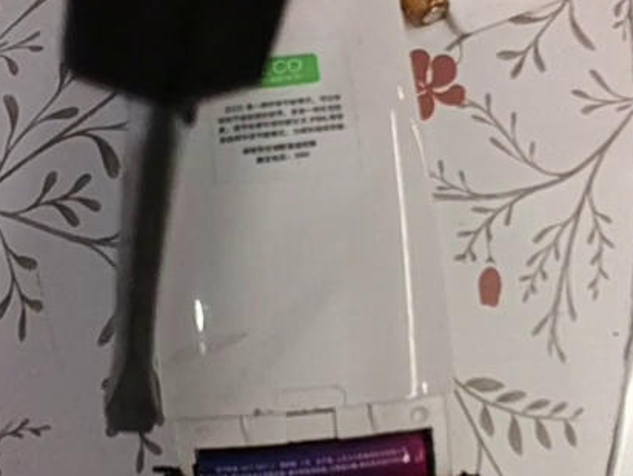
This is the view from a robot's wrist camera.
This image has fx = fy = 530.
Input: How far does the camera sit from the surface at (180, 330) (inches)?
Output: 3.6 inches.
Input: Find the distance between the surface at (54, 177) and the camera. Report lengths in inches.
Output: 4.5 inches.
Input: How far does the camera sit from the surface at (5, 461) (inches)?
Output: 4.1 inches.
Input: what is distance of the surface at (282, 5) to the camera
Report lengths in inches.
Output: 4.0 inches.
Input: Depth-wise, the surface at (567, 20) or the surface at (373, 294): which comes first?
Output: The surface at (373, 294).
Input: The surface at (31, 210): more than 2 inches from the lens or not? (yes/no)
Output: Yes.
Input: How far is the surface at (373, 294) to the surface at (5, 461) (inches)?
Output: 3.8 inches.
